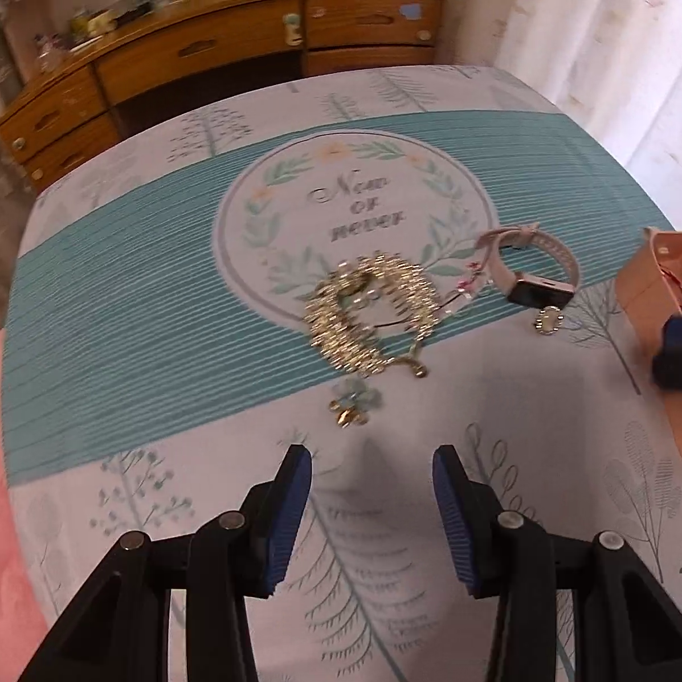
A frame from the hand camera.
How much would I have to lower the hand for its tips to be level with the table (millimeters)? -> ~44 mm
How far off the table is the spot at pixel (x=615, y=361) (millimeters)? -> ~0 mm
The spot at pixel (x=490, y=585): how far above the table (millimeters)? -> ~101 mm
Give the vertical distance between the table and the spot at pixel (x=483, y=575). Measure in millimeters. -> ~100 mm
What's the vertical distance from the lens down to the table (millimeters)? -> ~178 mm
